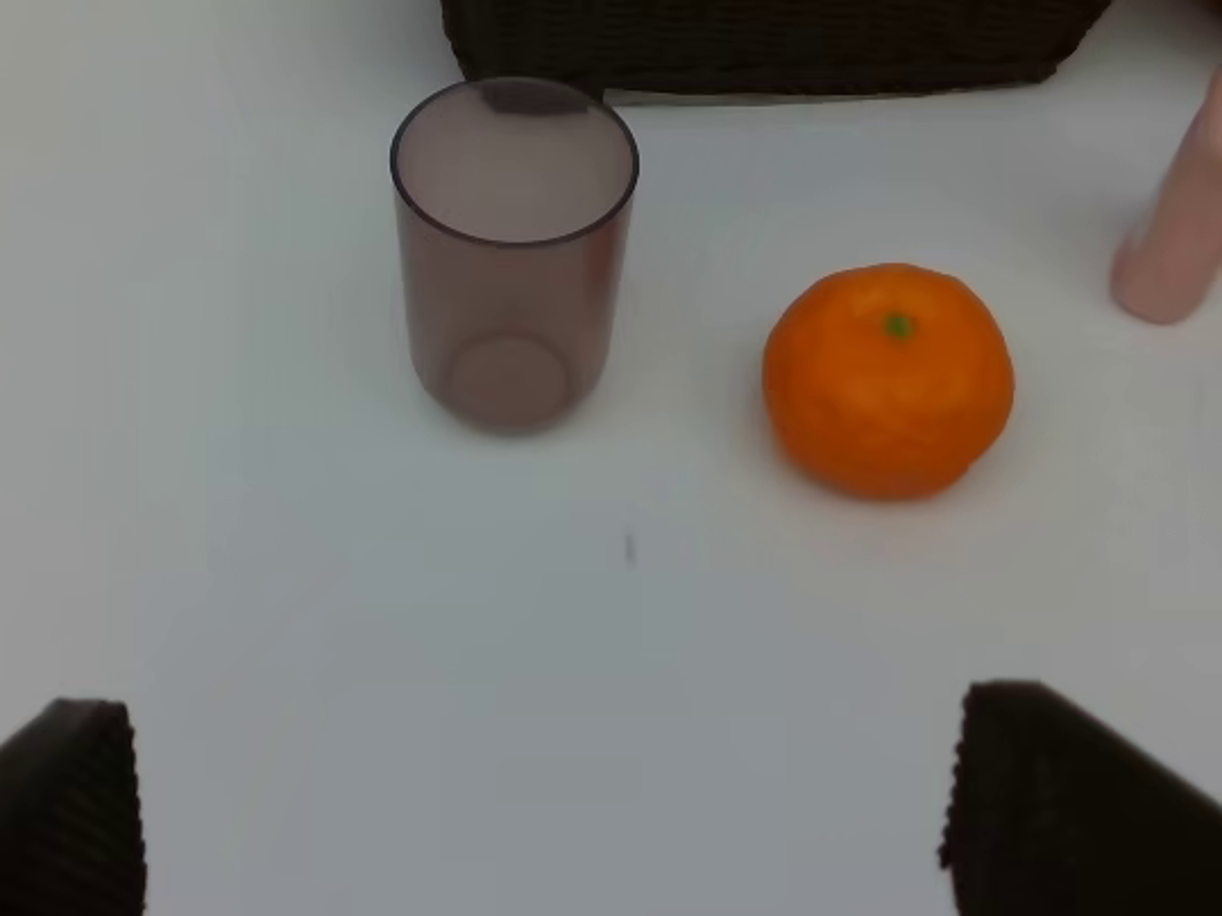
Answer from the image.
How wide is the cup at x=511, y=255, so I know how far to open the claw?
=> Probably around 6.4 centimetres.
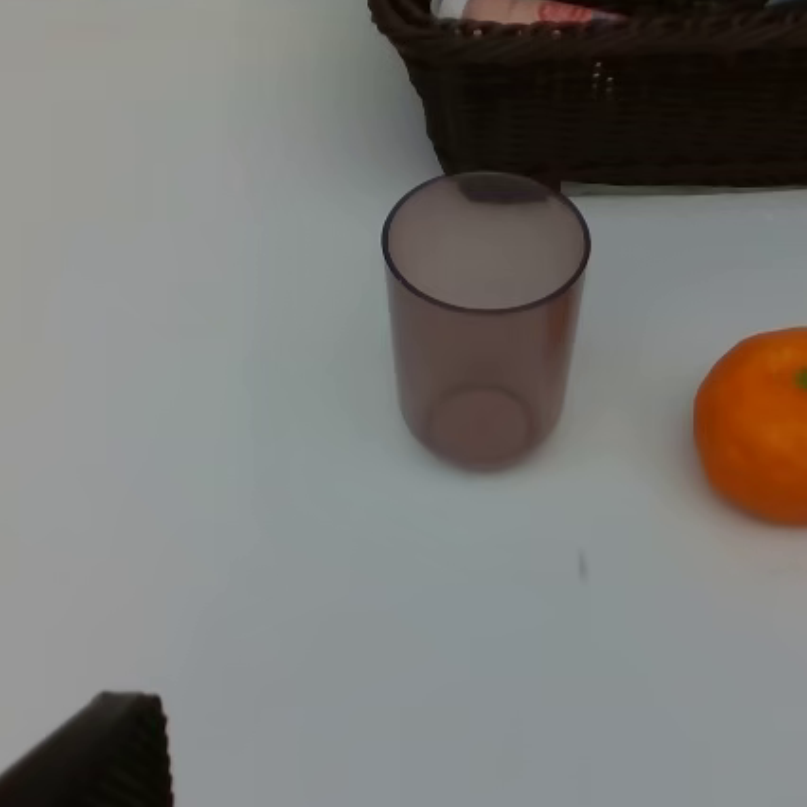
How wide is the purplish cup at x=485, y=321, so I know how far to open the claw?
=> Probably around 6.4 centimetres.
